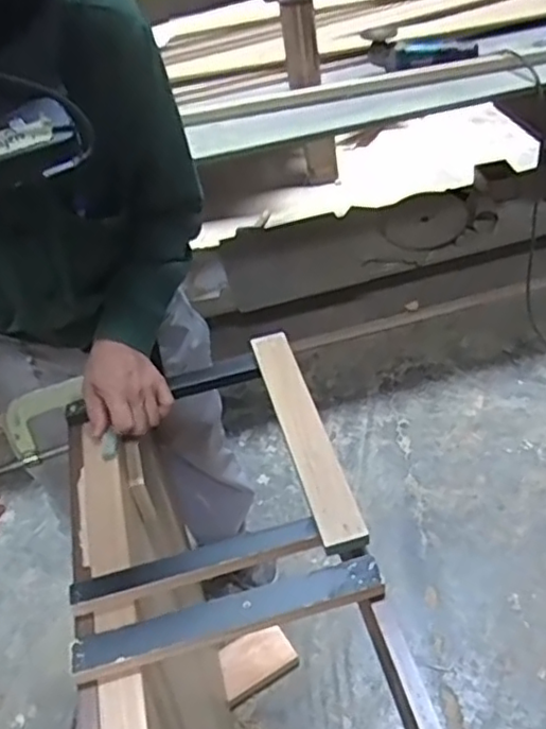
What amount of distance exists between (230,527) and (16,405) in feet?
2.47

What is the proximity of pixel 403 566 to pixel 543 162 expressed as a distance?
4.951ft

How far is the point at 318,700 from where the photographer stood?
1.31 m

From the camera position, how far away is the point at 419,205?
2.26 meters

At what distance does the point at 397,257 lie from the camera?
2135 mm

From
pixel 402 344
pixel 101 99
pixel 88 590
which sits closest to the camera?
pixel 88 590

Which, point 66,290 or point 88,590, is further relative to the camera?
point 66,290

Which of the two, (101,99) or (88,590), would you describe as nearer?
(88,590)

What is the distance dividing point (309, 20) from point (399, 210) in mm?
777

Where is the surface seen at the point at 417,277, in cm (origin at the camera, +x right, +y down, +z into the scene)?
(44.7, -26.5, 212.2)

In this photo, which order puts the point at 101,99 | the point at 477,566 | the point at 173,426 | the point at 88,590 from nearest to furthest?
the point at 88,590 → the point at 101,99 → the point at 173,426 → the point at 477,566

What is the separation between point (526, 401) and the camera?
1.80 metres

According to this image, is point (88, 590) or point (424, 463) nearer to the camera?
point (88, 590)

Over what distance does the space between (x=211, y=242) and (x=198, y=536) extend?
3.803ft

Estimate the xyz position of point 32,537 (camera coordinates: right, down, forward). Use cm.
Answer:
(-61.4, 44.4, 173.8)

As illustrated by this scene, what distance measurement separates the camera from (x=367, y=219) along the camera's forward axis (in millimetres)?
2314

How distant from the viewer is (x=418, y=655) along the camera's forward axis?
4.446ft

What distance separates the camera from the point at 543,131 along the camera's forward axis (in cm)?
197.0

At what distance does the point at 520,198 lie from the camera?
84.37 inches

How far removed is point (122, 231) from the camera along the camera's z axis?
839mm

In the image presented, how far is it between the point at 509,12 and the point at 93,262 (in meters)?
1.46

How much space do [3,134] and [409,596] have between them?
1239mm

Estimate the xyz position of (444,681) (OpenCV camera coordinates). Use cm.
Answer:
(34.6, 63.9, 130.1)
